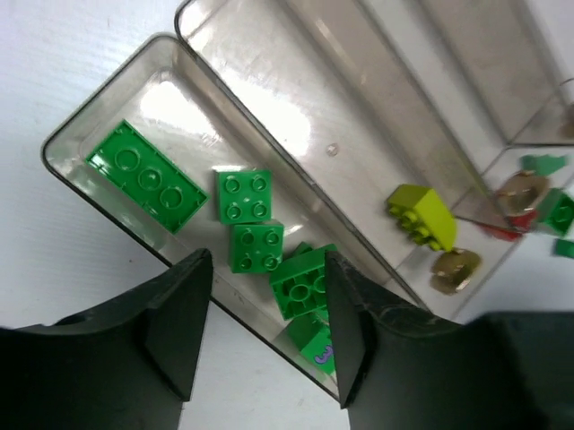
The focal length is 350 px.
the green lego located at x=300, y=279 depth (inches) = 8.6
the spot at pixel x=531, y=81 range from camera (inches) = 11.2
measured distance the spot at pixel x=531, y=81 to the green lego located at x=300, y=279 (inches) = 10.0
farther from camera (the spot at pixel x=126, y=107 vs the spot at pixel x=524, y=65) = spot at pixel x=524, y=65
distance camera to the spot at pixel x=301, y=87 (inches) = 9.1
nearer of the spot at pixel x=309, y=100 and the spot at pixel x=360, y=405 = spot at pixel x=360, y=405
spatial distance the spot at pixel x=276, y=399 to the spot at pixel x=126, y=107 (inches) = 9.2
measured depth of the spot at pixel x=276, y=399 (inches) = 10.7
